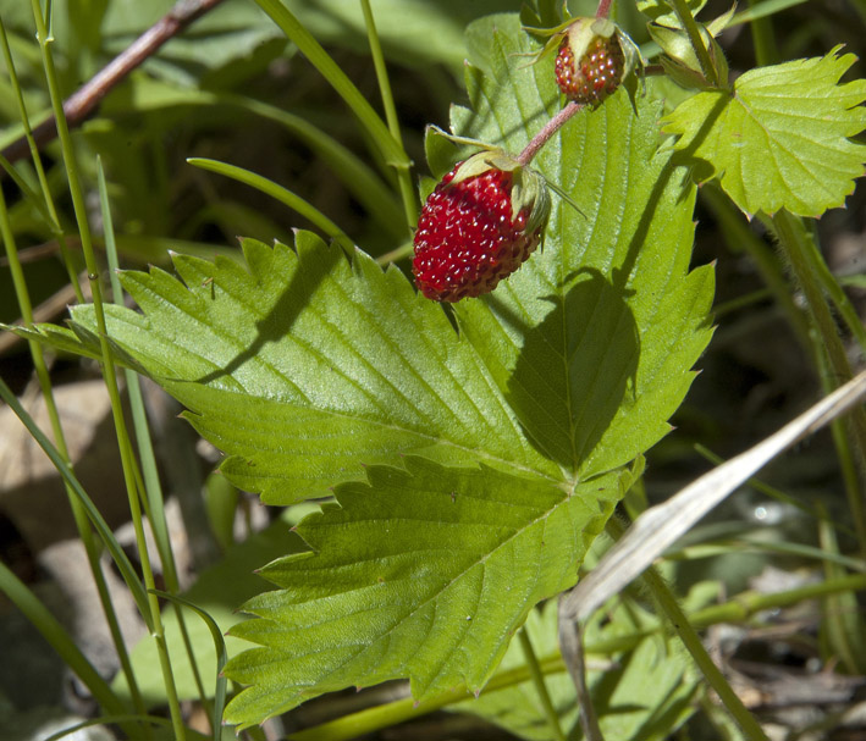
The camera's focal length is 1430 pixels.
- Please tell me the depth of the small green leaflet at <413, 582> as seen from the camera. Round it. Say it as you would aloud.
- thirteen centimetres
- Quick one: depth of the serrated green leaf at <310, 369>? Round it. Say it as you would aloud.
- fifteen centimetres
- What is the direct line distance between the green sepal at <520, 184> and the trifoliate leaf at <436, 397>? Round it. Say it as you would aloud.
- three centimetres
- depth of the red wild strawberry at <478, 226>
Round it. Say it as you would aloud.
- thirteen centimetres
